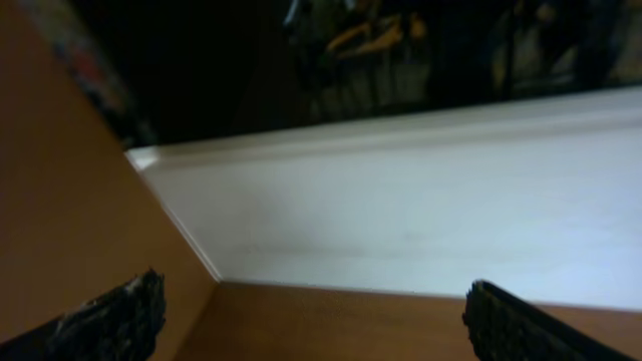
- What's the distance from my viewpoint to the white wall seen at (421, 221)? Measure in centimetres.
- ~56.2 cm.
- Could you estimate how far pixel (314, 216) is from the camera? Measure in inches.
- ~24.5 in.
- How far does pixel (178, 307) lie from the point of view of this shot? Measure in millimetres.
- ~748 mm.
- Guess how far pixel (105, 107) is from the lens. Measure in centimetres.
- ~65.5 cm.
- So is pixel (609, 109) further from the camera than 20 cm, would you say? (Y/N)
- Y.
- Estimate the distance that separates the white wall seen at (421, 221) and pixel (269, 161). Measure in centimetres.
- ~28.5 cm.
